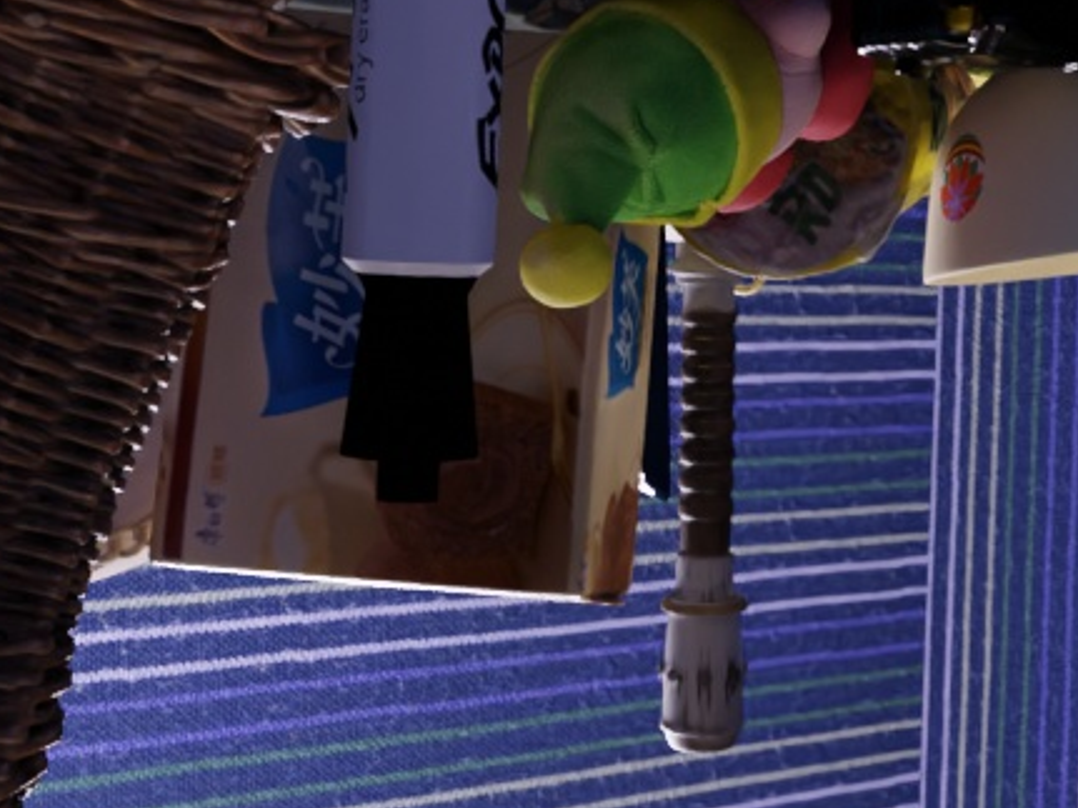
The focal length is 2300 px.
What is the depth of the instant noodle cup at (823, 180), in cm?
77.5
